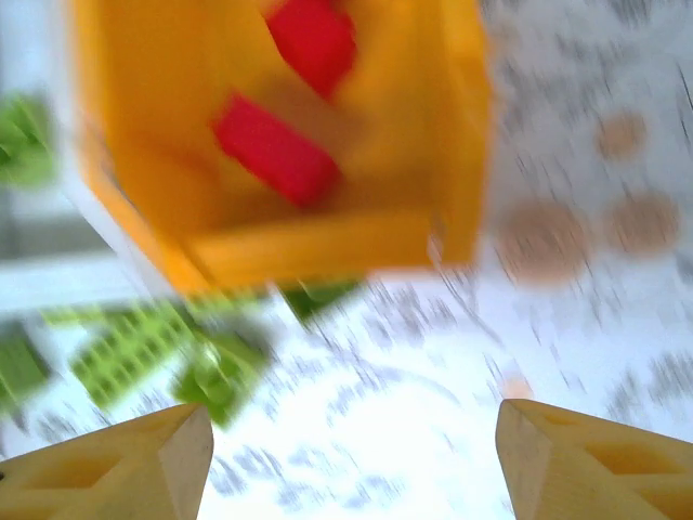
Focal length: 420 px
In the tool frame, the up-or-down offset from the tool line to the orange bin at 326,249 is 9 millimeters up.
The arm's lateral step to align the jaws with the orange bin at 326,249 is 9 millimeters left.
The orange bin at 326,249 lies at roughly 157 millimeters from the camera.
